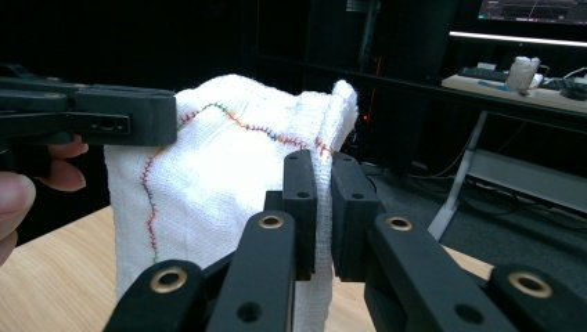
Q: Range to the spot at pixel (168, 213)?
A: 0.14 m.
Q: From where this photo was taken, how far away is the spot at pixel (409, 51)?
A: 1.59 m.
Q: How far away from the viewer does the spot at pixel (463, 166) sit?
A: 1.50 m.
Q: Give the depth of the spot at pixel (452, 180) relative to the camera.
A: 1.87 m.
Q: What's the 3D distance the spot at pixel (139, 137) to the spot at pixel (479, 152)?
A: 1.66 m.
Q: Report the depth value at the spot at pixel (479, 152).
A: 1.47 m.
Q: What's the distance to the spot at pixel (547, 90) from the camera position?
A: 1.06 m.
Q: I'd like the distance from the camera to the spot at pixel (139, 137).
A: 0.14 m.
